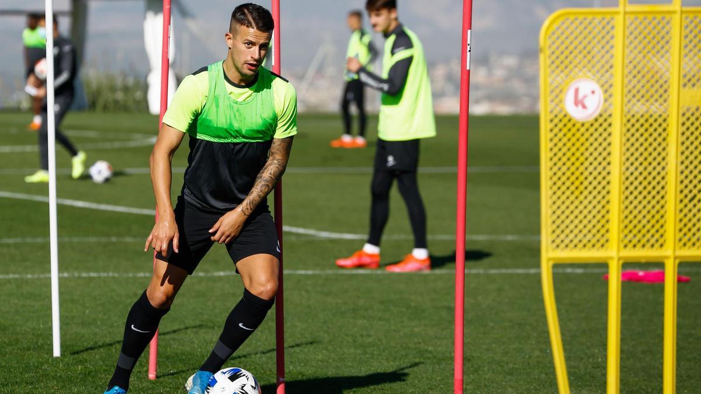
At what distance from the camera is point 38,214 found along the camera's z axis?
22969 millimetres

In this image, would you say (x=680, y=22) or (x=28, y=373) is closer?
(x=680, y=22)

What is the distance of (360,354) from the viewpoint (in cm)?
1252

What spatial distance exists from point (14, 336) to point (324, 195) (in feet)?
52.1

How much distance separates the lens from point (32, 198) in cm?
2555

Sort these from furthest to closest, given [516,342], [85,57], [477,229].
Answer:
[85,57] > [477,229] > [516,342]

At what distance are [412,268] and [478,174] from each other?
1706 cm

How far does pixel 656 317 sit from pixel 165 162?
6.91 m

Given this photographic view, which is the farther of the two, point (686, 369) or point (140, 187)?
point (140, 187)

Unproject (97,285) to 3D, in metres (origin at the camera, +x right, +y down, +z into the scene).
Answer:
(-2.06, 0.72, 16.14)

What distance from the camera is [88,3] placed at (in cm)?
7294

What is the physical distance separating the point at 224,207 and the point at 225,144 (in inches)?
14.2

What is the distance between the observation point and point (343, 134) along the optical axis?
1829 inches

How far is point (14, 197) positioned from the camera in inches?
1014

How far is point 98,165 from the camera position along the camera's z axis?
29031 mm

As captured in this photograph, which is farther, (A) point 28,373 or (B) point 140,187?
(B) point 140,187

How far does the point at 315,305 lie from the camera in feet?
50.0

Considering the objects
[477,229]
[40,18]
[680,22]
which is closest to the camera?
[680,22]

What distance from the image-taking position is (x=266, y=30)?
9258 mm

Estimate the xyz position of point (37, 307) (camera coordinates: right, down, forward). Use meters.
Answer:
(-2.27, 0.80, 14.38)

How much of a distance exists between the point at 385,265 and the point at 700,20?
33.0 feet

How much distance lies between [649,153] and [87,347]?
4.59m

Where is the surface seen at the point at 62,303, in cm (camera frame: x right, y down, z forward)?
(-214, 79, 1475)
